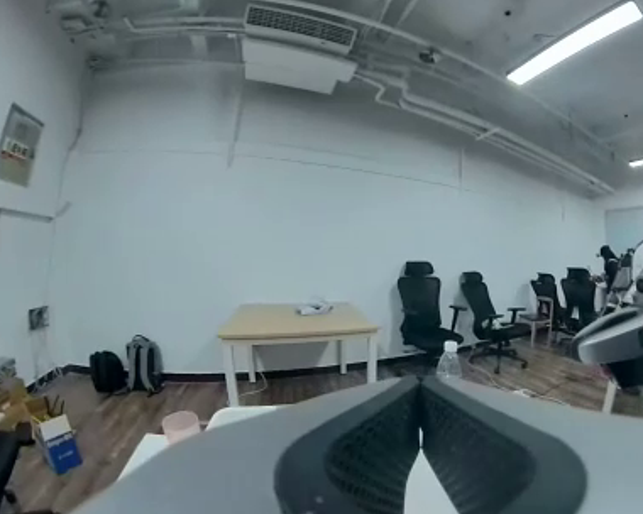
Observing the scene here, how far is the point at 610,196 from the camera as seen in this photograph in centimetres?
286.6

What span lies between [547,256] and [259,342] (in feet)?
13.869

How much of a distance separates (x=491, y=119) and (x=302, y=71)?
250.7cm

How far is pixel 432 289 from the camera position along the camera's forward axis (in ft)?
8.341

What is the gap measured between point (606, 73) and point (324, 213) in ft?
12.867

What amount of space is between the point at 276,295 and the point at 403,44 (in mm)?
2826

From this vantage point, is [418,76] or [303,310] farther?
[418,76]

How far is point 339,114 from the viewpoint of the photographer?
8.557 feet

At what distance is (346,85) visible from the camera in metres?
2.616

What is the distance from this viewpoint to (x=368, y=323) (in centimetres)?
175.0

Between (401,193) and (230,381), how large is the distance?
2.351 metres

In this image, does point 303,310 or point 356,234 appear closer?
point 303,310

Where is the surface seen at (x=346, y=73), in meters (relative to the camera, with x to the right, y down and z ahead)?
(0.116, -1.639, 2.033)

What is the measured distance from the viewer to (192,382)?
7.673 feet

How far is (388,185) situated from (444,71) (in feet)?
4.691

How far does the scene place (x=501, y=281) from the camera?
286.4 centimetres

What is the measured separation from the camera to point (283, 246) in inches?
99.04

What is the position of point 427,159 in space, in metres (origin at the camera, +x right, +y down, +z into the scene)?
(1.198, -1.186, 2.739)

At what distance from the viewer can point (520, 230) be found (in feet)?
9.584

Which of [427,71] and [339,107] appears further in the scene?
[339,107]

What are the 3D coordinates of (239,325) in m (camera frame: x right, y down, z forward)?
(-0.548, 0.439, 1.718)
